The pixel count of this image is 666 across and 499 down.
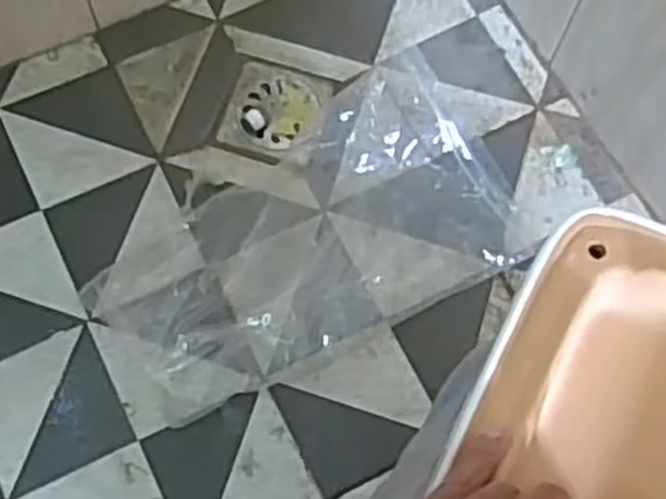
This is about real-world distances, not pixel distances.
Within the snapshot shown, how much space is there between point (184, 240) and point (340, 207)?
0.514 feet

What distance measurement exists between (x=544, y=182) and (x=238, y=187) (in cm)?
30.7

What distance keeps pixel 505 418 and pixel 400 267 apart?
0.414 metres

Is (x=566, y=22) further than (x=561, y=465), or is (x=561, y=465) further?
(x=566, y=22)

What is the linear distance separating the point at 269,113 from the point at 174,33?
5.56 inches

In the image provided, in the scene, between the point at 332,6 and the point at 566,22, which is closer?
the point at 566,22

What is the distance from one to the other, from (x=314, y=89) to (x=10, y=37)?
1.035ft

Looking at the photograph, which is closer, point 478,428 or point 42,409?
point 478,428

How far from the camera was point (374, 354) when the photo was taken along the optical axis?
2.808 ft

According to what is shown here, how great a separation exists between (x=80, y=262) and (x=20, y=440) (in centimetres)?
17.6

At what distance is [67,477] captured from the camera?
0.811 m

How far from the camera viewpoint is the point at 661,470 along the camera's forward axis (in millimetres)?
513

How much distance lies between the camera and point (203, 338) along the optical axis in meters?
0.825

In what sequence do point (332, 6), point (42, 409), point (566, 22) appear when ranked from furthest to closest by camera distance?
1. point (332, 6)
2. point (566, 22)
3. point (42, 409)

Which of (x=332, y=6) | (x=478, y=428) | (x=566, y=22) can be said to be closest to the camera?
(x=478, y=428)

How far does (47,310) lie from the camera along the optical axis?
0.865 m

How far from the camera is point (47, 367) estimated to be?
2.766 feet

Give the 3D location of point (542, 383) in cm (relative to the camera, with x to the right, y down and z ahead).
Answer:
(11.0, 7.0, 48.4)

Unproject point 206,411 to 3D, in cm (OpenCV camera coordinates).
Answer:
(-11.1, 14.2, 79.8)

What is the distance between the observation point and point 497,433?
467 mm

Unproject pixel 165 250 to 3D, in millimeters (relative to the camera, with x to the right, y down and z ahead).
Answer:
(-162, 1, 884)

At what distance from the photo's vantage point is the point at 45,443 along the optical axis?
2.698 feet

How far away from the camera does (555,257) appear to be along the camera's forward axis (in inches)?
20.16
